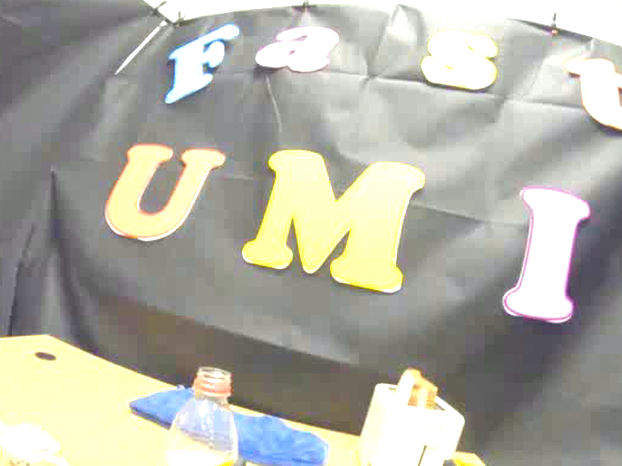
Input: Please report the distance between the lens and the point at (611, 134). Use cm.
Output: 65.6 centimeters
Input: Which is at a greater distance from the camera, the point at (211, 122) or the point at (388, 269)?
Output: the point at (211, 122)
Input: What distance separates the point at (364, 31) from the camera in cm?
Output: 99.9 centimeters
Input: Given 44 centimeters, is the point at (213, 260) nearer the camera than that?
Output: no
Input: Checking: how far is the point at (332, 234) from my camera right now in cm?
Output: 81.1 centimeters
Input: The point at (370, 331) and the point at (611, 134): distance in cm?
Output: 74.8 centimeters
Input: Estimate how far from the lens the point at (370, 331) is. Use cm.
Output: 73.0 centimeters
